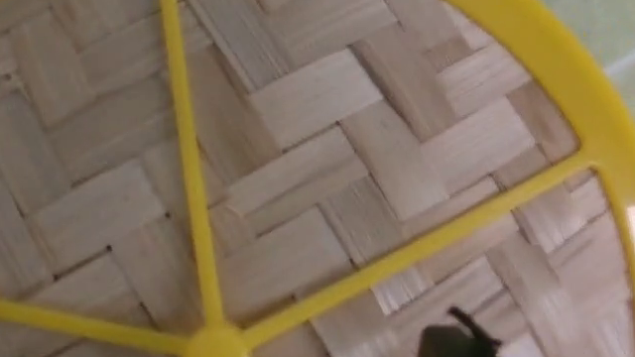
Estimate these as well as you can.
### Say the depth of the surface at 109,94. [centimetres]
20.3

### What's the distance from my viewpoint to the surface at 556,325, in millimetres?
211

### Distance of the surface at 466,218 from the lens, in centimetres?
20.9

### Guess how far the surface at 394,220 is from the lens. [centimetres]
20.6

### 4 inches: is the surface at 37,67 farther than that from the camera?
Yes.

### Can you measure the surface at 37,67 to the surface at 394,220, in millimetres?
90

